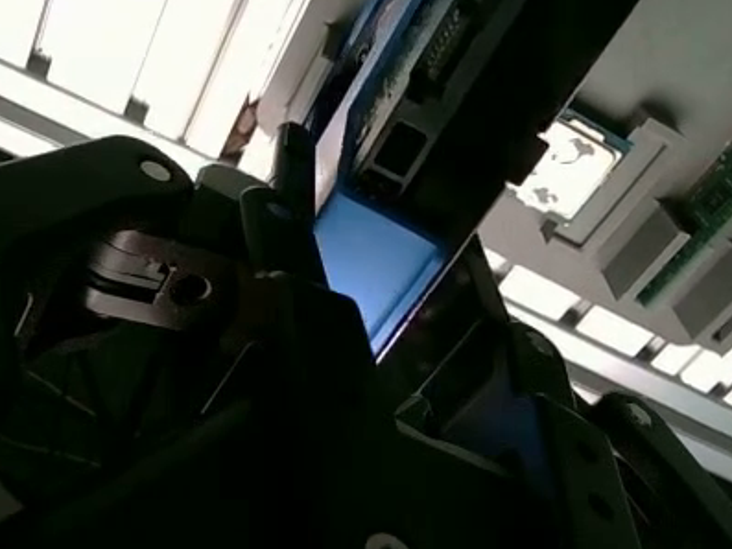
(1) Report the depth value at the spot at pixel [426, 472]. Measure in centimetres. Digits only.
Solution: 8
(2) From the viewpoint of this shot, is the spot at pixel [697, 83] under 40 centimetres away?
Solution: yes
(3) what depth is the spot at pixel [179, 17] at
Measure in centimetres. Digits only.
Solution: 25
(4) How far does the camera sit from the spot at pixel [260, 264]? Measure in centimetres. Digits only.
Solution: 10
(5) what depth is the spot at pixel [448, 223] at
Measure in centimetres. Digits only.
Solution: 12
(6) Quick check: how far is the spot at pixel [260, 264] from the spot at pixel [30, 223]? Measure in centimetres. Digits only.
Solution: 3
